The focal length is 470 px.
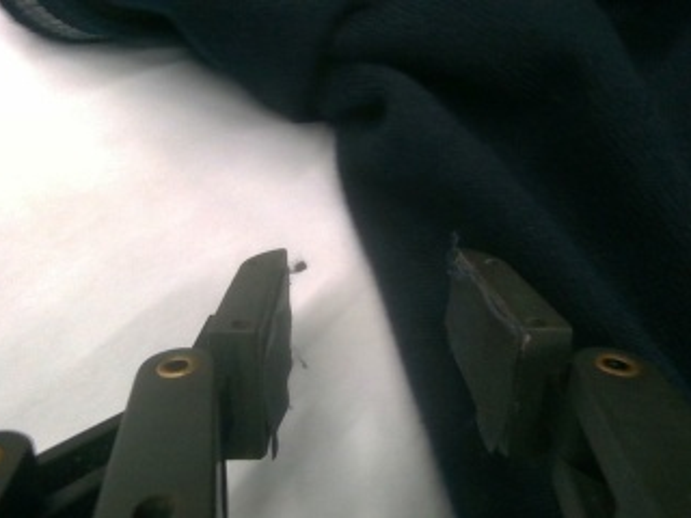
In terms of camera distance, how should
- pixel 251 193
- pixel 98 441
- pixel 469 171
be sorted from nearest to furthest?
pixel 98 441, pixel 469 171, pixel 251 193

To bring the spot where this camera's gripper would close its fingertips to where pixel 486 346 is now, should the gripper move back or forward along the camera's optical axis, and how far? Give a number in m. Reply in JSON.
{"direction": "back", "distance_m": 0.030}

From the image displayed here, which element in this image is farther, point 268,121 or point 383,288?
point 268,121

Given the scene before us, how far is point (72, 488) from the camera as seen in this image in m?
0.059

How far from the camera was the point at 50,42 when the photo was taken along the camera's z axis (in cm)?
16.3

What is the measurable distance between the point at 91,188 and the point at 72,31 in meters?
0.065

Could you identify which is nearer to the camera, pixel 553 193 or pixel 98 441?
pixel 98 441

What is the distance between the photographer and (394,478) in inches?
4.34

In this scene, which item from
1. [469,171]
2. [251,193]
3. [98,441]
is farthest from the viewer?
[251,193]

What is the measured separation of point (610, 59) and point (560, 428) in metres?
0.098

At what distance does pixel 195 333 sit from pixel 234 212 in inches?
1.51

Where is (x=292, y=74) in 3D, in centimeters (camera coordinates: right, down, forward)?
(-1.6, -5.6, 14.2)

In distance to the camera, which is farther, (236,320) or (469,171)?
(469,171)

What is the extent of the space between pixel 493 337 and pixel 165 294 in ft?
0.281

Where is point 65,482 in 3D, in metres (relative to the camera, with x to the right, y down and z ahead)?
(-0.037, 0.029, 0.060)

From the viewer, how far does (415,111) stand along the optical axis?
5.13 inches

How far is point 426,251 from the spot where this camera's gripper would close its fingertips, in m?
0.018

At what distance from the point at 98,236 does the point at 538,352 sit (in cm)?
11.7

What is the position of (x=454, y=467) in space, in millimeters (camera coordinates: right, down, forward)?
(21, 41, 93)

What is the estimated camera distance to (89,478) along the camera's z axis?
0.061m

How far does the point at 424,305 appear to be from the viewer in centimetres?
10.9

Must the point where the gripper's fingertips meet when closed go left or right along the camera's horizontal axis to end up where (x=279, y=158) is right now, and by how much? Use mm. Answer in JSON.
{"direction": "left", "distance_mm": 26}

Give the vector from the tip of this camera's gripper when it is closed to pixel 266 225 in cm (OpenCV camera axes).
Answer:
(-2.8, -1.7, 2.4)

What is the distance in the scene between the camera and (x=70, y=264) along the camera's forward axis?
0.125 metres

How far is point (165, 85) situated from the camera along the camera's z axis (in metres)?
0.159

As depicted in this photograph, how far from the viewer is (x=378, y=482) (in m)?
0.109
